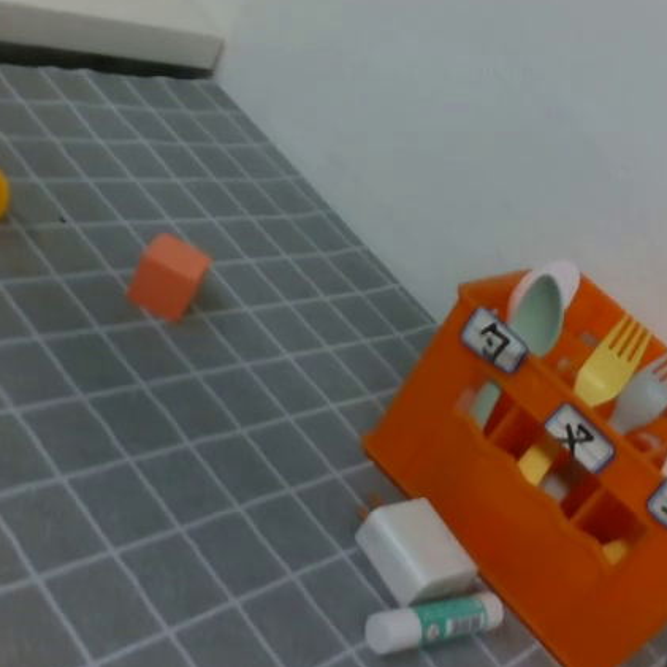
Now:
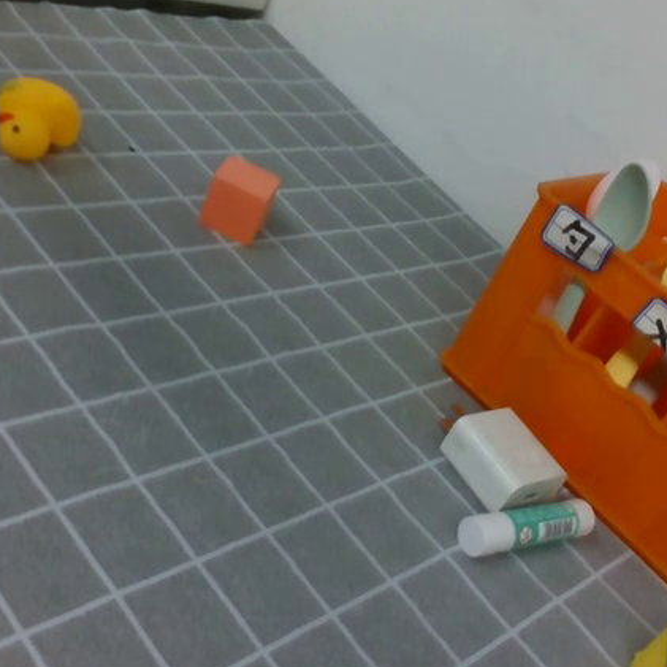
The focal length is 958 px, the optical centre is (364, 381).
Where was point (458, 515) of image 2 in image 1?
[367, 610]
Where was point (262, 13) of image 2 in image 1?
[210, 72]
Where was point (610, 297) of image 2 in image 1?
[523, 399]
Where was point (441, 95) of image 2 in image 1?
[381, 169]
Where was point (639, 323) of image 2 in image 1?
[549, 427]
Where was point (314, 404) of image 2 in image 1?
[230, 492]
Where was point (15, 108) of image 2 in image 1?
out of view
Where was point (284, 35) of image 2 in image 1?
[231, 96]
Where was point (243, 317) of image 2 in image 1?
[163, 400]
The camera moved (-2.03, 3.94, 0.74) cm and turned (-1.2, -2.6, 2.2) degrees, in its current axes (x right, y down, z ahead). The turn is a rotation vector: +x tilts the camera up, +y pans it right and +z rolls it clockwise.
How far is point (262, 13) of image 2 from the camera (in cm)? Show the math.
Match in image 1: (210, 72)
Lens distortion: small
Corrected for the turn = (210, 72) rotated by (1.2, 2.6, -2.2) degrees = (241, 57)
Disparity in y = 57 - 13 = 44 px
Pixels from centre = 57 - 381 = -324 px
Depth = (focal length * move down - pixels from centre * move ahead) / disparity = (958 * 3.94 - (-324) * 0.74) / 44 = (3774.52 - (-239.76)) / 44 = 4014.28 / 44 = 91.2 cm
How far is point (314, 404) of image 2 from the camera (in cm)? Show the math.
Match in image 1: (230, 492)
Lens distortion: small
Corrected for the turn = (230, 492) rotated by (1.2, 2.6, -2.2) degrees = (278, 475)
Disparity in y = 475 - 404 = 71 px
Pixels from centre = 475 - 381 = 94 px
Depth = (focal length * move down - pixels from centre * move ahead) / disparity = (958 * 3.94 - 94 * 0.74) / 71 = (3774.52 - 69.56) / 71 = 3704.96 / 71 = 52.2 cm
